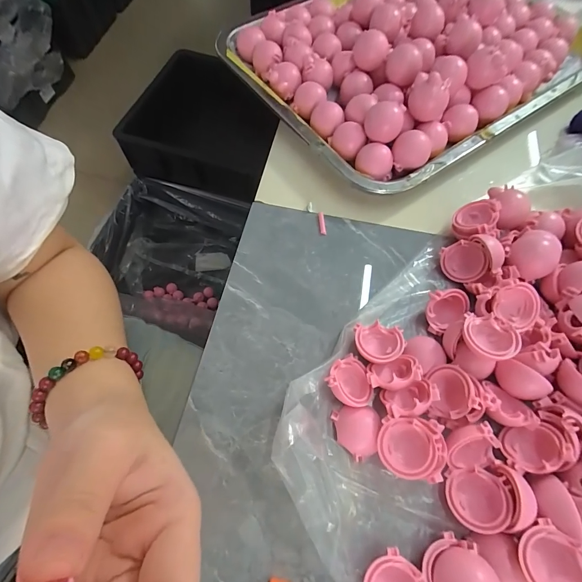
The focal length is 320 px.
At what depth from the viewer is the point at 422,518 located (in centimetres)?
17.2

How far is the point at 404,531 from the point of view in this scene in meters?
0.171

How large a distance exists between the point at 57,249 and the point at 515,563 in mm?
372

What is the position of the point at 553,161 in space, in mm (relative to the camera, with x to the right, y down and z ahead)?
(211, -104, 258)

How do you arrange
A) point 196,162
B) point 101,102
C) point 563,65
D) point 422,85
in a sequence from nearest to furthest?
point 422,85, point 563,65, point 196,162, point 101,102

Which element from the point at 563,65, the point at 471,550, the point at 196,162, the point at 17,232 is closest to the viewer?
the point at 471,550

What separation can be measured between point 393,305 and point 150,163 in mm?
864

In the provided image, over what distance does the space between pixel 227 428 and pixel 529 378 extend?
178mm

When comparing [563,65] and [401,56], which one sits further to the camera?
[563,65]

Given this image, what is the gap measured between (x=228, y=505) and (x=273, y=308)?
0.118m

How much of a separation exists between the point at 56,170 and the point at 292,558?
29.5 centimetres

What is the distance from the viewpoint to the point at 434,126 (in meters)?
0.266

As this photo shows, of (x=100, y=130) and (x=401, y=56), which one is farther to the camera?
(x=100, y=130)

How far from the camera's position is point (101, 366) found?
8.12 inches

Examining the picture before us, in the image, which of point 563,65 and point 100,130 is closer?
point 563,65

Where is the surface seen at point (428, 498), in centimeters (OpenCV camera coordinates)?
(7.5, 11.4, 17.6)

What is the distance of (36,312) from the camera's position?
252 millimetres

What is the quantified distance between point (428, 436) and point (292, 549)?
0.092 m

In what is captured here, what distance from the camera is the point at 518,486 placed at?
16.2 centimetres

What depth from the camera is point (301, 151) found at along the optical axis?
274 millimetres

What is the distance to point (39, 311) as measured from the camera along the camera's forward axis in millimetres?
253

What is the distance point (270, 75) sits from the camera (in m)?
0.293

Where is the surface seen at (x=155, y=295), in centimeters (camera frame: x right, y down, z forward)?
(-37.3, 1.2, 88.6)
